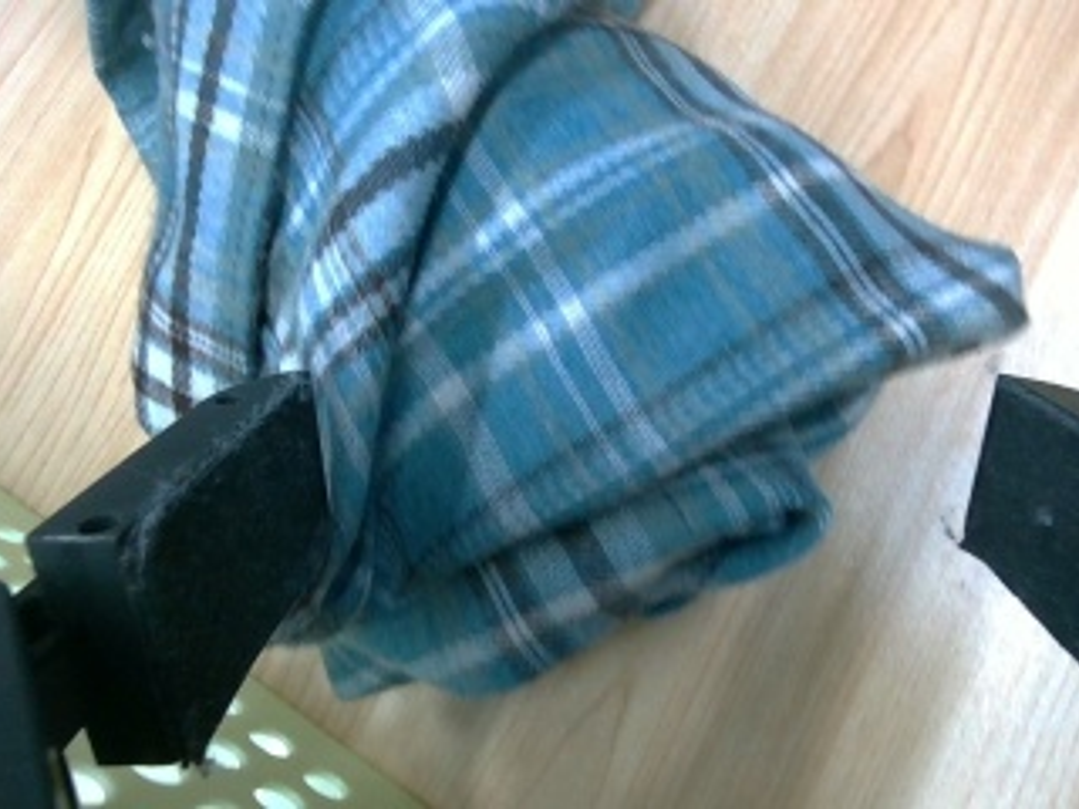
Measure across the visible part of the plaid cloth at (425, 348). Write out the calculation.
Actual size: about 12.0 cm
Endpoints: (136, 348), (962, 348)
Size in pixels = 962 - 136 = 826 px
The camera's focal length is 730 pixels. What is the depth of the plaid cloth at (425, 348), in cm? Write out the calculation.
Depth = focal length * actual size / size in pixels = 730 * 12.0 / 826 = 10.6 cm
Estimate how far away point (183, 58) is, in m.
0.107
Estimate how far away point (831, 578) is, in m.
0.154
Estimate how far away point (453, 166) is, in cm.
10.5
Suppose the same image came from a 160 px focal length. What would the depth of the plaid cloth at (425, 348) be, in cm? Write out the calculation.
Depth = focal length * actual size / size in pixels = 160 * 12.0 / 826 = 2.3 cm
